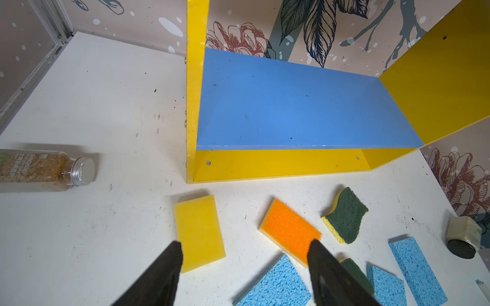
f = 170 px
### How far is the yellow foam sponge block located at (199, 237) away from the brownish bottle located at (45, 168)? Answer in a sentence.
The real-world distance between the yellow foam sponge block located at (199, 237) and the brownish bottle located at (45, 168) is approximately 24.4 centimeters.

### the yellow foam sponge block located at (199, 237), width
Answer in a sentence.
Width-wise, the yellow foam sponge block located at (199, 237) comes in at 6.9 centimeters.

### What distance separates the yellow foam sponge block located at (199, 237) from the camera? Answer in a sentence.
From the lens, the yellow foam sponge block located at (199, 237) is about 28.4 centimeters away.

